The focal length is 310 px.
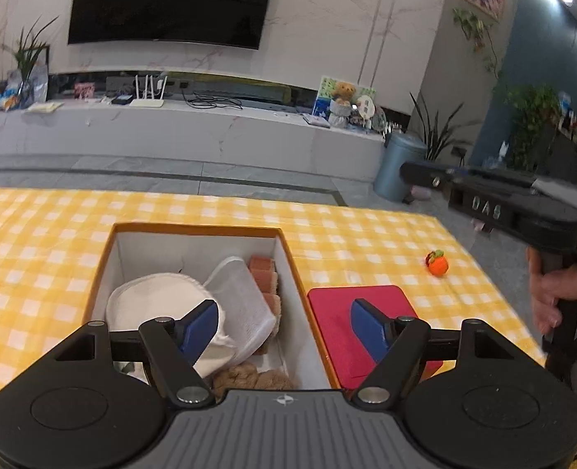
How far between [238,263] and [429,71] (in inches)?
86.14

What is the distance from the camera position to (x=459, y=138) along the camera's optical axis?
2.237m

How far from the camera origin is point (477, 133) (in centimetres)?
221.3

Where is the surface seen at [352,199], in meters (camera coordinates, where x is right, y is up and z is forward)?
(0.370, 0.199, 1.744)

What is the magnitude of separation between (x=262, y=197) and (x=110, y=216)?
3.499 ft

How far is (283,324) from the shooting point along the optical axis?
35.9cm

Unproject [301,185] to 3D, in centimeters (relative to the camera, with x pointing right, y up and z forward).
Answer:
(7.6, 27.8, 175.4)

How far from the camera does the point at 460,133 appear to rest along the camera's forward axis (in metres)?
2.199

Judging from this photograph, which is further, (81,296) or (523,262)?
(523,262)

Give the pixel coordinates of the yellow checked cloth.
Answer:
(35, 236)

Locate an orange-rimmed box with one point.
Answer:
(105,261)

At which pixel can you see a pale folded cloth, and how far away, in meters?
(241, 298), 0.337 meters

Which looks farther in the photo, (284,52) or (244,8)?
(284,52)

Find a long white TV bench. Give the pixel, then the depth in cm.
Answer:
(200,129), 162.0 cm

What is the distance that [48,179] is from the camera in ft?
4.165

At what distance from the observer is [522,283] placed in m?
1.430

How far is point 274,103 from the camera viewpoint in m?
1.862

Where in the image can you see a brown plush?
(250, 376)

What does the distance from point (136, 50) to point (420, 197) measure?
2.095m

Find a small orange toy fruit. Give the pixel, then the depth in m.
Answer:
(437, 263), 0.572 m

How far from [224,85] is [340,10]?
883mm

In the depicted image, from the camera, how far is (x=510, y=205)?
0.131 m

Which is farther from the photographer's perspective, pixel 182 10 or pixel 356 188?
pixel 356 188
